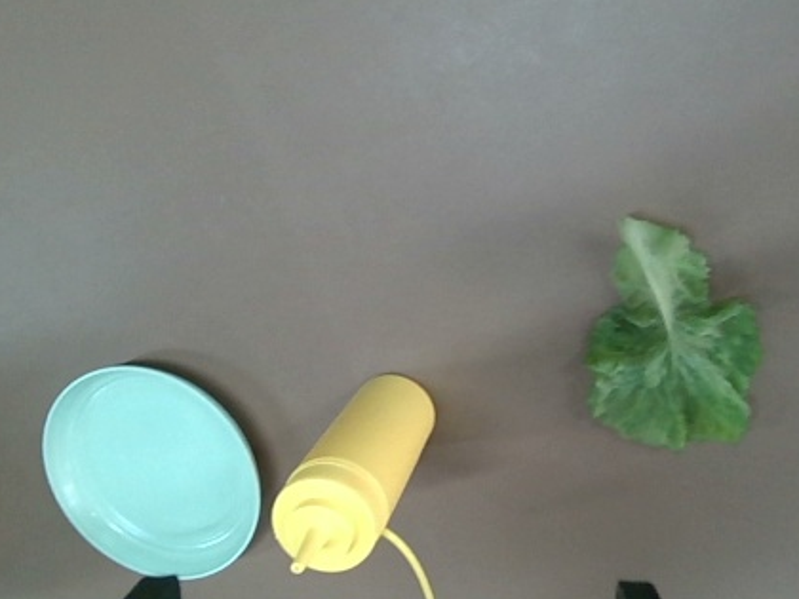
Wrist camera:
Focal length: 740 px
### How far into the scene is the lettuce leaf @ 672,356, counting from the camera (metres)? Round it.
about 0.49 m

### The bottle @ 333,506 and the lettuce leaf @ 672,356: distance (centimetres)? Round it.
about 24 cm

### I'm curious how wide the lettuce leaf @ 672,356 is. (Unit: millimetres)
about 111 mm

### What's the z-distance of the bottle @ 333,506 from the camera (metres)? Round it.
about 0.41 m

